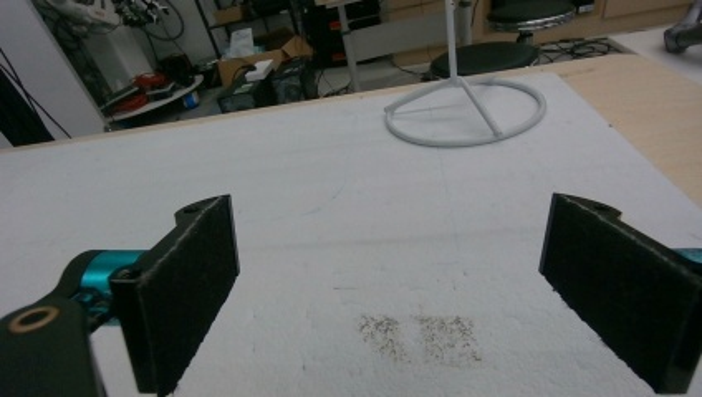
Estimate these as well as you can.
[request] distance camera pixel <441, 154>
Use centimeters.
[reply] About 27.3 cm from the camera.
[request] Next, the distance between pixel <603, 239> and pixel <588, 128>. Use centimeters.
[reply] My estimate is 22.9 cm.
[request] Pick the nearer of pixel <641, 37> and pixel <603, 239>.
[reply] Pixel <603, 239>, by the look of it.
